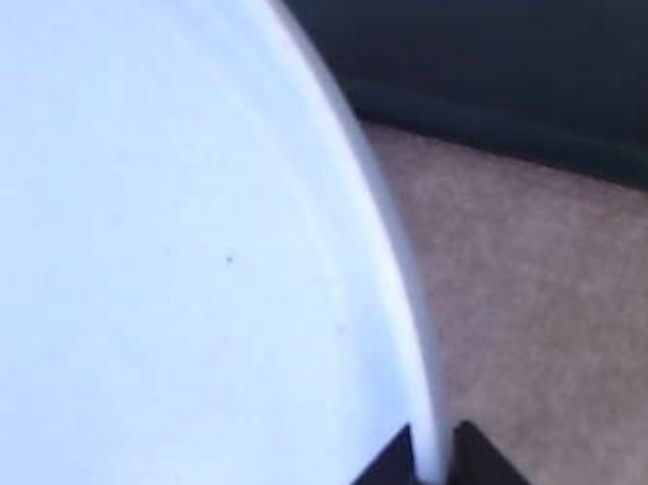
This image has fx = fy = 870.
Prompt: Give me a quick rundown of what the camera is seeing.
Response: A pale, round, plate-like object fills the left side, with its curved edge running down the middle of the frame. To the right is a brownish, speckled surface with a dark area above it. Dark tips, probably the gripper's, poke in at the bottom.

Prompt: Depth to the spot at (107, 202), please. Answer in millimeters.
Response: 150 mm.

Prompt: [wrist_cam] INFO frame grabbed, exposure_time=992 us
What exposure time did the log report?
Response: 992 us

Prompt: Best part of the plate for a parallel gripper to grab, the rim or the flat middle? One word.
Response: Rim

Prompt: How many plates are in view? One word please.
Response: One

